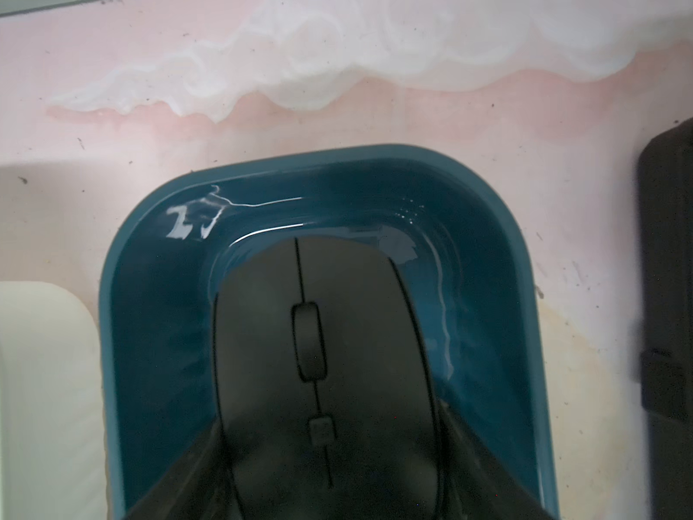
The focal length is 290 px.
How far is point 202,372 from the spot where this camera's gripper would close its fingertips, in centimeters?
10.0

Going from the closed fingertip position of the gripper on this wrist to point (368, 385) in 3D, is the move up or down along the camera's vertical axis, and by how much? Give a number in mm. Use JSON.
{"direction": "up", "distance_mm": 20}

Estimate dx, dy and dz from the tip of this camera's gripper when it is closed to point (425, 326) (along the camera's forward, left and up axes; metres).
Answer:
(0.069, -0.048, 0.015)

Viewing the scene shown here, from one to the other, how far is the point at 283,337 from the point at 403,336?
1.21 inches

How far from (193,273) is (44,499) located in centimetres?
12.9

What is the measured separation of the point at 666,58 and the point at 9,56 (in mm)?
394

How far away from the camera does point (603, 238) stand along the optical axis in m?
0.163

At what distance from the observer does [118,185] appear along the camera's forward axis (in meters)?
0.176

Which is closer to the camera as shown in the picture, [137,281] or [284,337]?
[284,337]

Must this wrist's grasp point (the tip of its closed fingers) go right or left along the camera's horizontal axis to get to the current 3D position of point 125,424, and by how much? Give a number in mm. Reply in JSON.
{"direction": "left", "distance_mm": 86}

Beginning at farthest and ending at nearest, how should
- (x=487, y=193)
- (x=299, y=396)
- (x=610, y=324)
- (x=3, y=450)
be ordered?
(x=610, y=324) > (x=3, y=450) > (x=487, y=193) > (x=299, y=396)

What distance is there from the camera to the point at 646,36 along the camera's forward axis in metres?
0.160

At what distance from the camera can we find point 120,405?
11.4 centimetres

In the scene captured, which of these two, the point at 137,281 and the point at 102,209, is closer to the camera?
the point at 137,281

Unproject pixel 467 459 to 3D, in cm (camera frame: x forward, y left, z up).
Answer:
(7.3, -2.9, -4.5)

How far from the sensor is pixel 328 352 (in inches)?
2.89

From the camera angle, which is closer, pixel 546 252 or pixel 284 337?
pixel 284 337

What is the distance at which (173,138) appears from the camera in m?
0.174

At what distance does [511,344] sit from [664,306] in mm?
92

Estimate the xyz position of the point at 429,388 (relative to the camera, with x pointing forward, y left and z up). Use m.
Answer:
(0.077, -0.021, -0.031)

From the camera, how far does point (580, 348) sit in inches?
6.49

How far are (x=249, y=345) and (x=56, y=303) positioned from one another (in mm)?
174

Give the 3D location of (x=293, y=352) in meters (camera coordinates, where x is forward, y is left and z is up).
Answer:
(0.073, 0.014, -0.021)

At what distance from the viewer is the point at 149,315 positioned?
0.130 metres

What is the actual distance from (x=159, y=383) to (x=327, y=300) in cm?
11.2

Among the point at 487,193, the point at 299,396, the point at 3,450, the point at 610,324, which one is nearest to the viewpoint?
the point at 299,396

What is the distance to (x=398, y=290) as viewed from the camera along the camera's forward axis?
7.7cm
